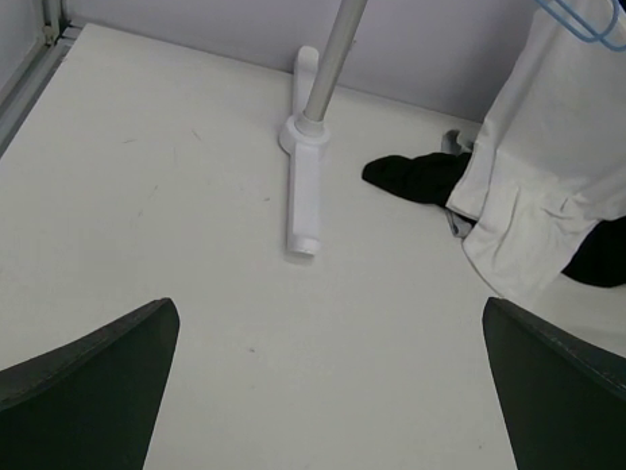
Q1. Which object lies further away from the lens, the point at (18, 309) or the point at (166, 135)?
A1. The point at (166, 135).

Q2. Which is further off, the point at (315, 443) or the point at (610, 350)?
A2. The point at (610, 350).

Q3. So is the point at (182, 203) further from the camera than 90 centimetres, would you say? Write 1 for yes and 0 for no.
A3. 0

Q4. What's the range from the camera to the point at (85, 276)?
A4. ~46.3 centimetres.

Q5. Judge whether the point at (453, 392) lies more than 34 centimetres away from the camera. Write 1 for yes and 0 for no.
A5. 1

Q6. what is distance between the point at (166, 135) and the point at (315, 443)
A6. ~37.4 centimetres.

